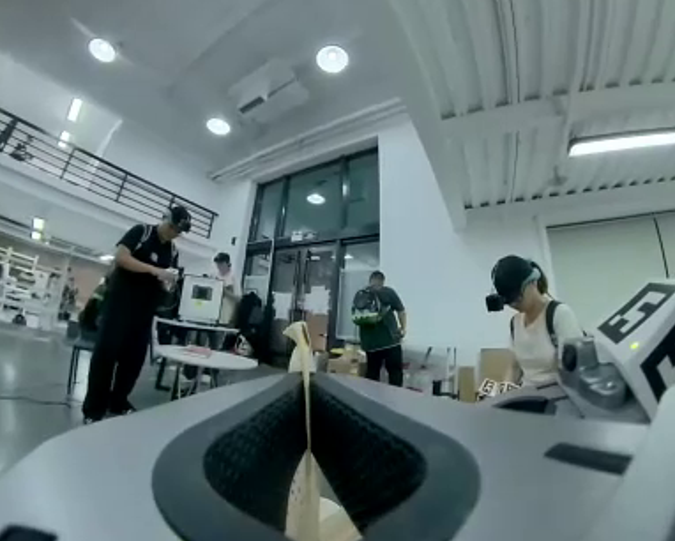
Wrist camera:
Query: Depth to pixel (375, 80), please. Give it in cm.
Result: 445.0 cm
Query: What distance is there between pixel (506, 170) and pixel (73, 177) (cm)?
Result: 745.8 cm
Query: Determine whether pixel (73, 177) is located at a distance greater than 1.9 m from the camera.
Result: yes
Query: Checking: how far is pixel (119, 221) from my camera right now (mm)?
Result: 4292 mm
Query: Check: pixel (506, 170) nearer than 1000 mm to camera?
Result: no
